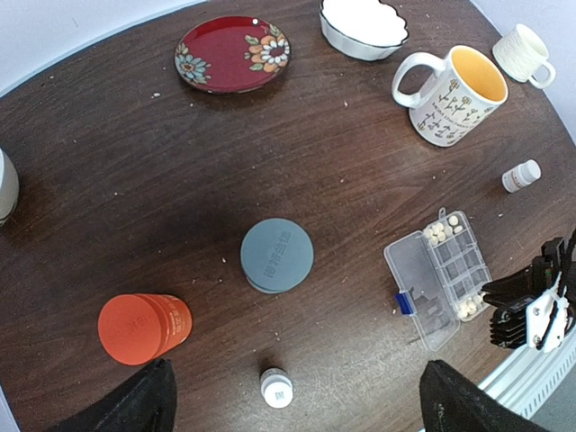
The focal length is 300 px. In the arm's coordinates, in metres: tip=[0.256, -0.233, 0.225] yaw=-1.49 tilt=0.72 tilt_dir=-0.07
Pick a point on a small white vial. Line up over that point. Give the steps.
Small white vial: at (276, 389)
Spot straight below the gripper: (272, 334)
Error right in the picture: about 0.002 m
Error up in the picture: about -0.047 m
Picture right, in the arm's axes = (cos(yaw), sin(yaw)) = (cos(-1.49), sin(-1.49)) = (0.081, -0.997)
Picture up, in the arm's axes = (-sin(yaw), cos(yaw)) = (0.997, 0.081)
Move = error right * picture right + error up * picture up = 0.002 * (0.081, -0.997) + (-0.047) * (0.997, 0.081) = (-0.047, -0.006) m
New position = tip + move = (0.256, -0.233) + (-0.047, -0.006) = (0.209, -0.239) m
Length of the move = sqrt((-0.047)^2 + (-0.006)^2) = 0.047 m
Lined up to begin with (within 0.02 m)? 0.047 >= 0.02, so no
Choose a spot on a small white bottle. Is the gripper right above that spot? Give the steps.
Small white bottle: at (526, 173)
Spot straight below the gripper: (272, 334)
Error right in the picture: about 0.345 m
Error up in the picture: about 0.192 m
Picture right, in the arm's axes = (cos(yaw), sin(yaw)) = (cos(-1.49), sin(-1.49)) = (0.081, -0.997)
Picture up, in the arm's axes = (-sin(yaw), cos(yaw)) = (0.997, 0.081)
Move = error right * picture right + error up * picture up = 0.345 * (0.081, -0.997) + 0.192 * (0.997, 0.081) = (0.219, -0.328) m
New position = tip + move = (0.256, -0.233) + (0.219, -0.328) = (0.475, -0.561) m
Length of the move = sqrt(0.219^2 + (-0.328)^2) = 0.394 m
Lined up (within 0.02 m)? 0.394 >= 0.02, so no
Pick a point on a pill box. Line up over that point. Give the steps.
Pill box: at (441, 276)
Spot straight below the gripper: (272, 334)
Error right in the picture: about 0.195 m
Error up in the picture: about 0.058 m
Picture right, in the arm's axes = (cos(yaw), sin(yaw)) = (cos(-1.49), sin(-1.49)) = (0.081, -0.997)
Picture up, in the arm's axes = (-sin(yaw), cos(yaw)) = (0.997, 0.081)
Move = error right * picture right + error up * picture up = 0.195 * (0.081, -0.997) + 0.058 * (0.997, 0.081) = (0.074, -0.190) m
New position = tip + move = (0.256, -0.233) + (0.074, -0.190) = (0.330, -0.423) m
Length of the move = sqrt(0.074^2 + (-0.190)^2) = 0.204 m
Lined up to begin with (within 0.02 m)? 0.204 >= 0.02, so no
